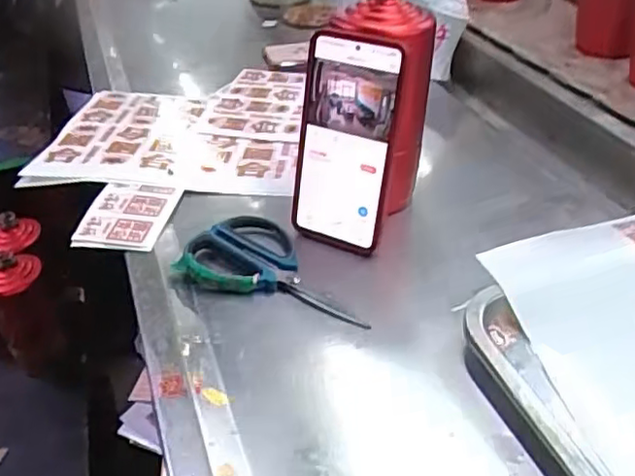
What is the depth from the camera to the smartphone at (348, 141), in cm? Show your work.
Edge pixels: (358, 36), (332, 245)
Real size across the view: about 16.8 cm
Size in pixels = sqrt((358 - 332)^2 + (245 - 36)^2) = 211 px
Focal length: about 660 px
Depth = focal length * real size / size in pixels = 660 * 16.8 / 211 = 52.5 cm
